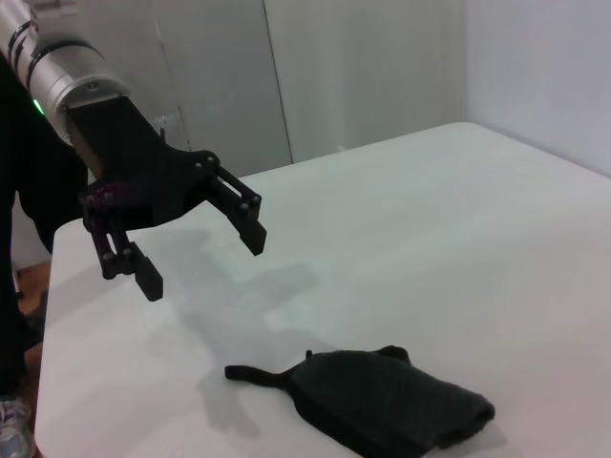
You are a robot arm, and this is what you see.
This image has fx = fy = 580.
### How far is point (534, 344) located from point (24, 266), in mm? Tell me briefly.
Straight line: 2070 mm.

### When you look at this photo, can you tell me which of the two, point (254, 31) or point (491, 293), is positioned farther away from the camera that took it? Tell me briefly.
Point (254, 31).

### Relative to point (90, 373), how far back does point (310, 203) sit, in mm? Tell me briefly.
Point (310, 203) is 218 mm farther back.

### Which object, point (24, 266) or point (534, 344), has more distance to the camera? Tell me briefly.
I think point (24, 266).

